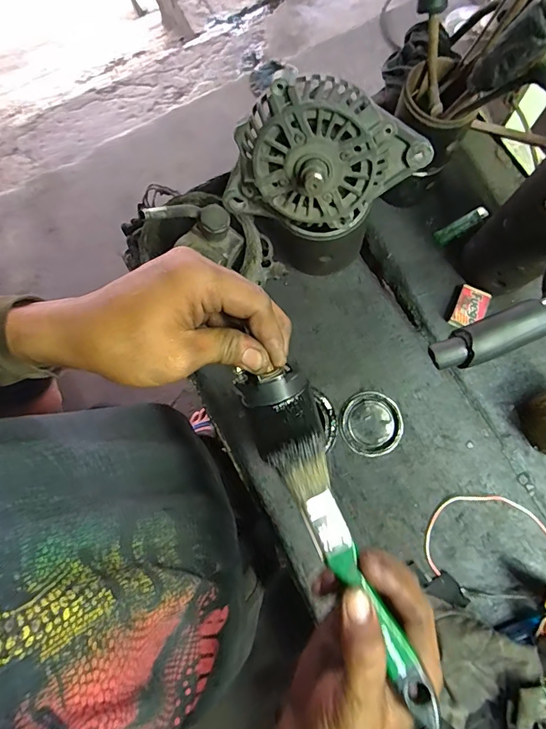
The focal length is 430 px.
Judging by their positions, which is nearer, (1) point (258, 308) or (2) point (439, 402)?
(1) point (258, 308)

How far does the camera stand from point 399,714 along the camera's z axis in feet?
0.89

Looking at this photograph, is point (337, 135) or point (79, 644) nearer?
point (79, 644)

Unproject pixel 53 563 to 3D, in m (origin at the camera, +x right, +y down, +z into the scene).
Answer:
(-0.121, 0.109, 0.268)

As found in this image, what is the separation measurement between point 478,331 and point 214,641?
0.36 m

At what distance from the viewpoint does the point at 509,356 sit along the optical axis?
1.713ft

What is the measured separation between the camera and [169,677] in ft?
1.18

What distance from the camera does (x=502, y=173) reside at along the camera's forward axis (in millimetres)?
559

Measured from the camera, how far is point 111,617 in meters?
0.29

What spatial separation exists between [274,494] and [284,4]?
7.824ft

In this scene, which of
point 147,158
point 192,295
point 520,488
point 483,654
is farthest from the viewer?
point 147,158

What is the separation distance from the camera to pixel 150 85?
1.95 m

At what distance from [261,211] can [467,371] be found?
0.32 m

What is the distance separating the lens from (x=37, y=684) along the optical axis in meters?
0.23

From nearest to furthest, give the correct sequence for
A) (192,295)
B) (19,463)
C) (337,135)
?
(192,295)
(19,463)
(337,135)

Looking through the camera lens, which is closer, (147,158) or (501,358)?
(501,358)

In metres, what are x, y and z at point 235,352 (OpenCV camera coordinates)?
(-0.023, -0.010, 0.284)

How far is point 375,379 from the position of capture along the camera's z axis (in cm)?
54.3

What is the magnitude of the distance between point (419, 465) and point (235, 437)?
0.745 feet

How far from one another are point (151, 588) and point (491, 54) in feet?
1.52

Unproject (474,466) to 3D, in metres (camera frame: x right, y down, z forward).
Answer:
(0.243, 0.119, 0.512)

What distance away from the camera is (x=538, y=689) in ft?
1.40

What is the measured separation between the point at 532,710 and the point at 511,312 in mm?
402
